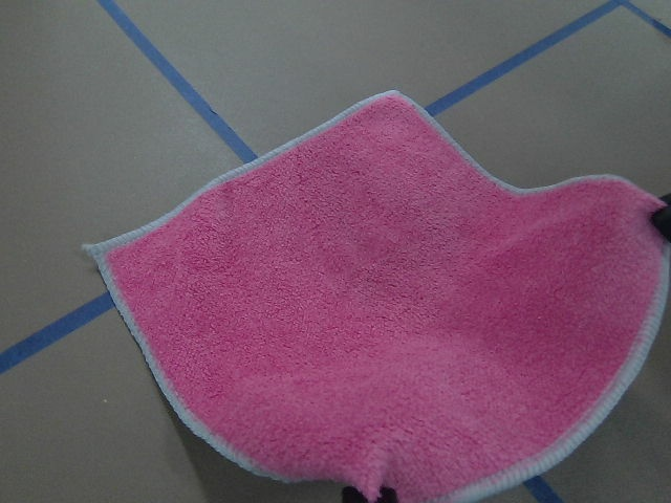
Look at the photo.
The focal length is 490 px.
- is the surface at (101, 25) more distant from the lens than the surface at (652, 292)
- yes
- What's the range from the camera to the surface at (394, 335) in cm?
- 26 centimeters
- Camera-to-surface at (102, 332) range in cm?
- 25 centimeters
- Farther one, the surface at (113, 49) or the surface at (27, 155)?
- the surface at (113, 49)
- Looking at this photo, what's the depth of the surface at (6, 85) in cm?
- 32 centimeters
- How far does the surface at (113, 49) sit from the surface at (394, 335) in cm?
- 28 centimeters
